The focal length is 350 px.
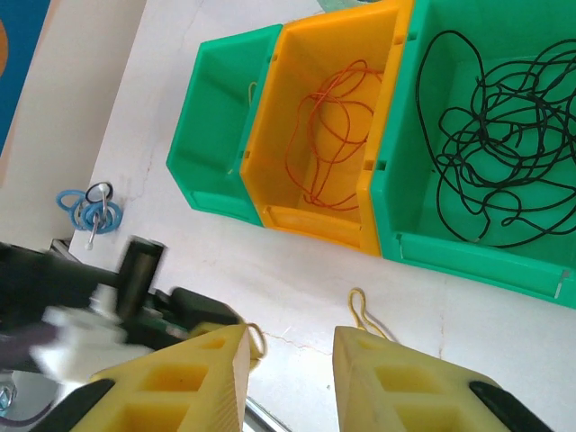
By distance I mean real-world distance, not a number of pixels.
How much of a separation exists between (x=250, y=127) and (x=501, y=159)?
19.6 cm

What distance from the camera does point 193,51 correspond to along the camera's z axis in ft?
1.768

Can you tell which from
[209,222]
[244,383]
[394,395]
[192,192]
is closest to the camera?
[394,395]

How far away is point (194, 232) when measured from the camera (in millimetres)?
452

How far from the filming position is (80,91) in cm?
69.3

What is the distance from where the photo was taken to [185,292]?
0.703ft

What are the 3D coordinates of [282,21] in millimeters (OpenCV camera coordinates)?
(-5, -238, 430)

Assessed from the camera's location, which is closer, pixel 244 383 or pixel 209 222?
pixel 244 383

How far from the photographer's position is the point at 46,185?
0.689 metres

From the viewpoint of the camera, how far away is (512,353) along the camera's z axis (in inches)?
9.00

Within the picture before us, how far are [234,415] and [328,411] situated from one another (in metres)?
0.258

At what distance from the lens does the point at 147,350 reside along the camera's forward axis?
150 mm

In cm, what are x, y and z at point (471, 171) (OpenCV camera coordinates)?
(13.4, -3.2, 25.4)

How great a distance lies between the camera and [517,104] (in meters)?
0.250

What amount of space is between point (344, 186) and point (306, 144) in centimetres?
5.9

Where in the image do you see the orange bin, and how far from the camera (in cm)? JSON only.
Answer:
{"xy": [310, 226], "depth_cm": 29.6}

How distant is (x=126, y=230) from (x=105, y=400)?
546 millimetres

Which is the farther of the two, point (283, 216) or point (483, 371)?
point (283, 216)
